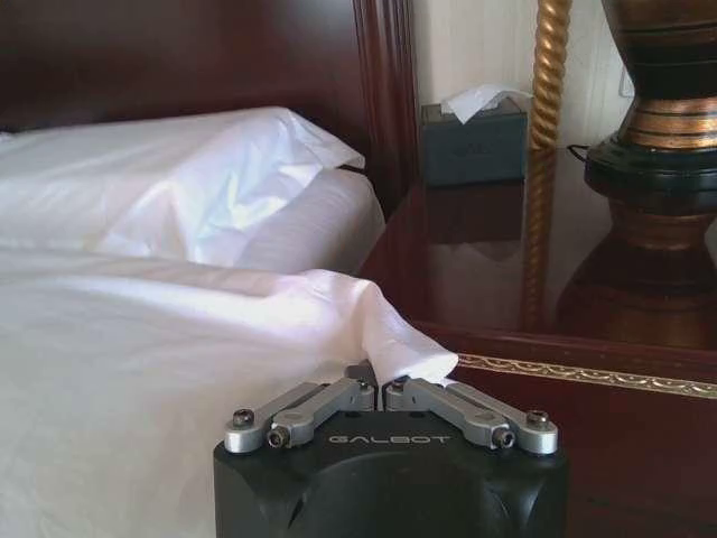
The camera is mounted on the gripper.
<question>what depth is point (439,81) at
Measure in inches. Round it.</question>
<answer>33 in</answer>
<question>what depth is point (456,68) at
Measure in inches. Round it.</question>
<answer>32 in</answer>
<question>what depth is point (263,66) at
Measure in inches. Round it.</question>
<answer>33 in</answer>
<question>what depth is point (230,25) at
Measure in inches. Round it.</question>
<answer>31 in</answer>
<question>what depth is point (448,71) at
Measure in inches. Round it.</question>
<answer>33 in</answer>
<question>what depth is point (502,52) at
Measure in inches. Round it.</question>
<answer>31 in</answer>
